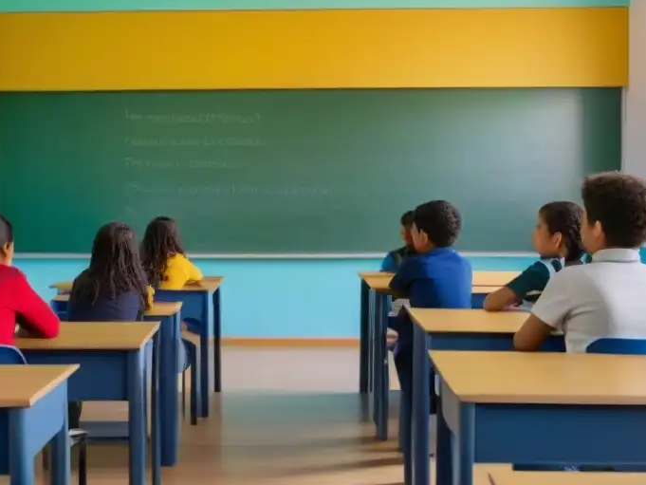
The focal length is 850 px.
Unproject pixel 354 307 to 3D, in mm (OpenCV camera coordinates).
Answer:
(233, 490, 6446)

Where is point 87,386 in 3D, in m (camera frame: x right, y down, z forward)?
(-0.76, 0.46, 2.73)

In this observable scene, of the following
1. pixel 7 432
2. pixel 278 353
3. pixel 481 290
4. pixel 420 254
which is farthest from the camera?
pixel 278 353

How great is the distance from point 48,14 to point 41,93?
1.93 ft

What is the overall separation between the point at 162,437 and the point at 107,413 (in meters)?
0.93

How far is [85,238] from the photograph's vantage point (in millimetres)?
6315

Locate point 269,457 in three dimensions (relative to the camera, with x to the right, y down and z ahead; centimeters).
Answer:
(-24, 95, 381)

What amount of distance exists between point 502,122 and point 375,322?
2523 millimetres

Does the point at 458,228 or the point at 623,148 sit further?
the point at 623,148

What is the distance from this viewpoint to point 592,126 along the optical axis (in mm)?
6358

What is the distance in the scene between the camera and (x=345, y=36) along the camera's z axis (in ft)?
20.4

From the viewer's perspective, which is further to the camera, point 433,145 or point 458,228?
point 433,145

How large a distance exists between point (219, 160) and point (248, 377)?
5.65ft

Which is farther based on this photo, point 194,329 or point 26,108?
point 26,108

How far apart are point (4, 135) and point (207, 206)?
163 cm

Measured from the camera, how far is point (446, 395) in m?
2.16

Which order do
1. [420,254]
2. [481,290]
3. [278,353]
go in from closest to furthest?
[420,254], [481,290], [278,353]

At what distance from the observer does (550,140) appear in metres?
6.35

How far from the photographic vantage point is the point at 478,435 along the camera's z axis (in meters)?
1.93

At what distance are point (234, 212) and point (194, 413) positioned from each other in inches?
88.4

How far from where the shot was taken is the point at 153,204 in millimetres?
6307

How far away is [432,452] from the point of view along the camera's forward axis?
149 inches

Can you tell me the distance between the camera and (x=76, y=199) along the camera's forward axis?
6.29m
